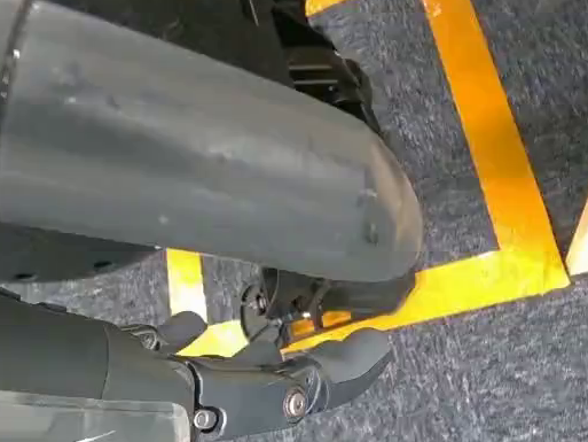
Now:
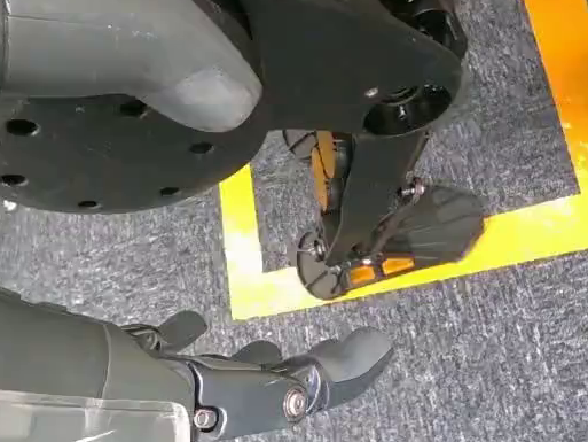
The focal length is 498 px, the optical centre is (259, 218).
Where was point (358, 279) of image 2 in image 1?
[298, 332]
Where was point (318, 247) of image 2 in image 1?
[259, 301]
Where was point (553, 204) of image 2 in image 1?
[476, 260]
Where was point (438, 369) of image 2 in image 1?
[376, 419]
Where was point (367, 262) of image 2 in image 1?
[307, 315]
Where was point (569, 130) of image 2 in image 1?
[488, 191]
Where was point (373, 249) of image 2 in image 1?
[312, 302]
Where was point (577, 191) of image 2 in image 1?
[496, 247]
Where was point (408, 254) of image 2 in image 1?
[346, 307]
